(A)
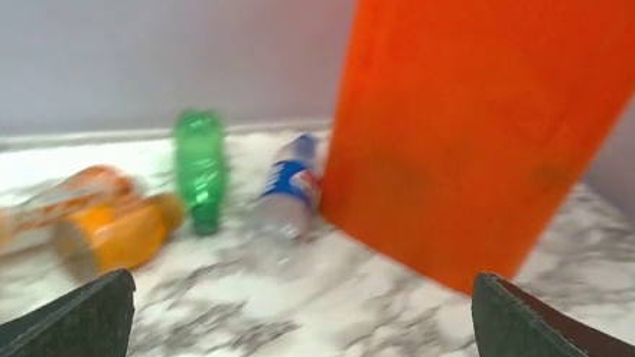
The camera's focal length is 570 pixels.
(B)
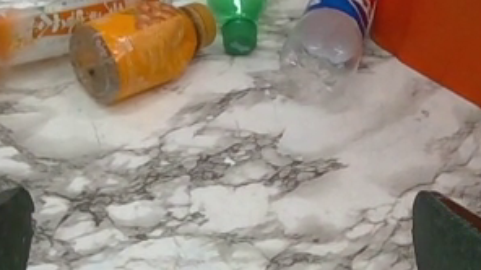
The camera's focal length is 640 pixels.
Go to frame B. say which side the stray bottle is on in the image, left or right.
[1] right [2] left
2

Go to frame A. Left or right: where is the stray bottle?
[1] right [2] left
2

